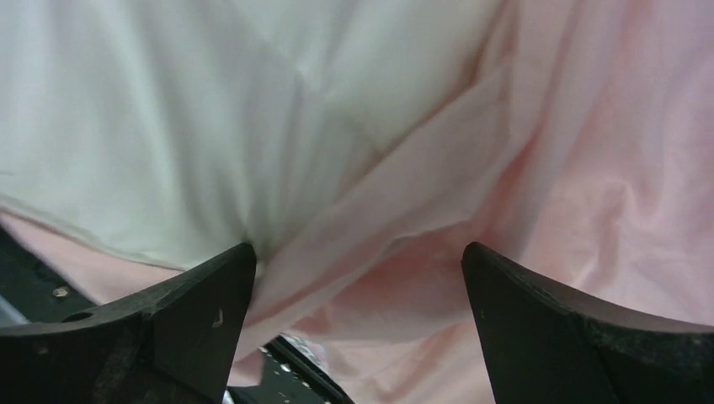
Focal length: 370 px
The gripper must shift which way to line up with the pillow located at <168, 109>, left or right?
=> left
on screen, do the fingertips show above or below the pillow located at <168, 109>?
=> below
